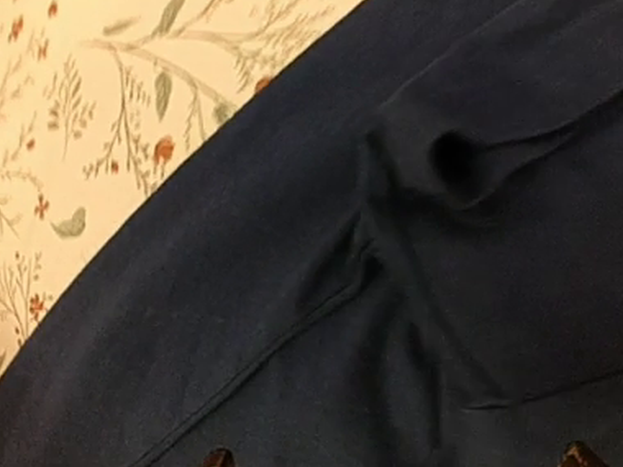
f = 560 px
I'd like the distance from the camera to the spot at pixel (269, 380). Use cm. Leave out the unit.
18.9

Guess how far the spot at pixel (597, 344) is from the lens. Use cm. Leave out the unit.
13.3

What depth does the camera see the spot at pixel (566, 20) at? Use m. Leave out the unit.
0.138

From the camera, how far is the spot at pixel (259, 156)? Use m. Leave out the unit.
0.201

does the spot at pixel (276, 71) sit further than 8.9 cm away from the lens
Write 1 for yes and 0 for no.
1

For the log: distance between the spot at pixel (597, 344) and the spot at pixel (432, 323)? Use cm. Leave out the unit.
4.5

